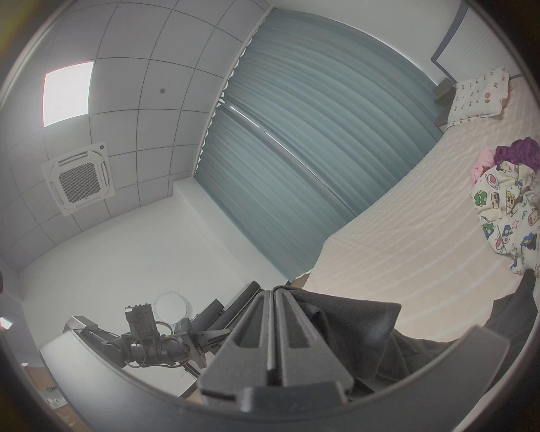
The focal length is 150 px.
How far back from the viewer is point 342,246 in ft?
3.30

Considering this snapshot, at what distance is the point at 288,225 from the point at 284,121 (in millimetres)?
1384

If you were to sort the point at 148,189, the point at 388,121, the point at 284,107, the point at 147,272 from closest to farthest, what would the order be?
the point at 388,121 < the point at 284,107 < the point at 147,272 < the point at 148,189

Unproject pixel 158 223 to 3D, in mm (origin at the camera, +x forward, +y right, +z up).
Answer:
(2266, -2029, -128)

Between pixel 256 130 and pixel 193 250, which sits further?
pixel 193 250

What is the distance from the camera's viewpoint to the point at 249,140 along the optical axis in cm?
189.2

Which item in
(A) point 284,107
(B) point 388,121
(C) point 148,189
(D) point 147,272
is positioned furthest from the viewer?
(C) point 148,189

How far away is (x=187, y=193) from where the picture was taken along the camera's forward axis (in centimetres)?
254.8

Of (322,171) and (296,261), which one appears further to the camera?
(296,261)

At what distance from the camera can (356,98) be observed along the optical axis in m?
1.07

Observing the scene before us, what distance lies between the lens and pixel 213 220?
8.188 feet

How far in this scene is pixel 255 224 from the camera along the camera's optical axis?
7.937 feet

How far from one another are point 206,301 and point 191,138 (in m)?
2.67

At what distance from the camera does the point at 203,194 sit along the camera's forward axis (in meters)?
2.73

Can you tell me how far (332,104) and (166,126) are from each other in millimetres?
2165

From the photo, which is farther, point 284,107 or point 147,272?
point 147,272

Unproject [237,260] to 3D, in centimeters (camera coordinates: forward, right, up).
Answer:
(227.6, -51.8, -71.3)

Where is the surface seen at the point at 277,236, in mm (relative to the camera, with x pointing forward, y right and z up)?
(2290, 125, -324)

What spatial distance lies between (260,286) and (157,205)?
2480mm

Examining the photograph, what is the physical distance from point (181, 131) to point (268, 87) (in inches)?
57.30

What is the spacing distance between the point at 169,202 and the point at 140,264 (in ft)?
4.46

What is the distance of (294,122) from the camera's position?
59.02 inches

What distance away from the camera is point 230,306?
5.824ft
